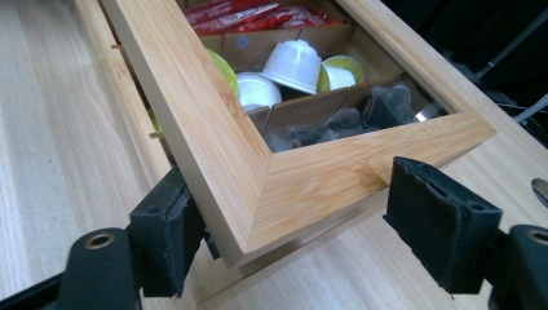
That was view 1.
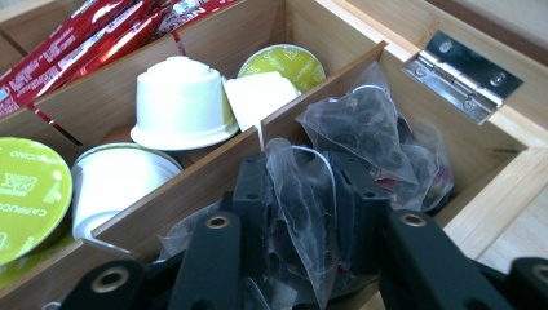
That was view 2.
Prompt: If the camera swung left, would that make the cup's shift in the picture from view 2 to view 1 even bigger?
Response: Yes.

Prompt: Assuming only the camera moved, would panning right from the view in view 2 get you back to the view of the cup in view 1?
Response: No.

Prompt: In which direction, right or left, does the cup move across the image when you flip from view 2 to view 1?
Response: Right.

